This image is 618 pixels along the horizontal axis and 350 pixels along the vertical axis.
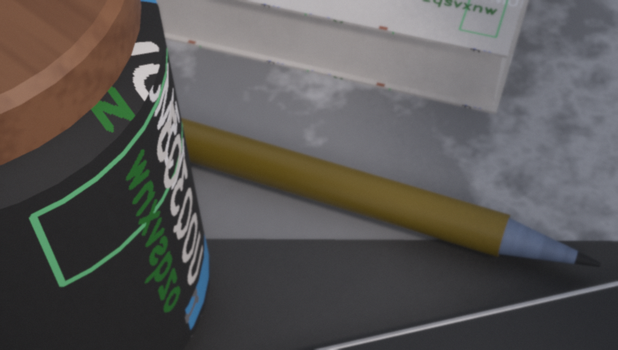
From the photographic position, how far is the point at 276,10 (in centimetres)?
29.4

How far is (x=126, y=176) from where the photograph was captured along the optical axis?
0.182 m

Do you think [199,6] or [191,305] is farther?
[199,6]

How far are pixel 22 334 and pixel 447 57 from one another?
0.150m

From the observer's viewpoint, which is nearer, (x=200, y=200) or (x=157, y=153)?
(x=157, y=153)

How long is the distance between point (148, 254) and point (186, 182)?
20mm

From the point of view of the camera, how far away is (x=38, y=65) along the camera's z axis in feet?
0.517

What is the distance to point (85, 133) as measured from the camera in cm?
17.1

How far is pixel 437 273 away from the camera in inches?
10.27

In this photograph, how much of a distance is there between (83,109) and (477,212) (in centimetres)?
12.6

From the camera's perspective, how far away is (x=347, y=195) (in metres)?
0.265

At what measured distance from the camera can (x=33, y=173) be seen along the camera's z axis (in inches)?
6.54

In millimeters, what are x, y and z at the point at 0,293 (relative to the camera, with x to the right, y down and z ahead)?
(-59, 23, 183)

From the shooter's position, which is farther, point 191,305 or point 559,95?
point 559,95

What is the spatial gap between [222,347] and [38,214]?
0.091 meters

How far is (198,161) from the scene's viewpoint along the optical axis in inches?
10.98

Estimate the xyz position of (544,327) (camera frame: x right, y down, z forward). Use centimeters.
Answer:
(5.9, 3.8, 24.1)
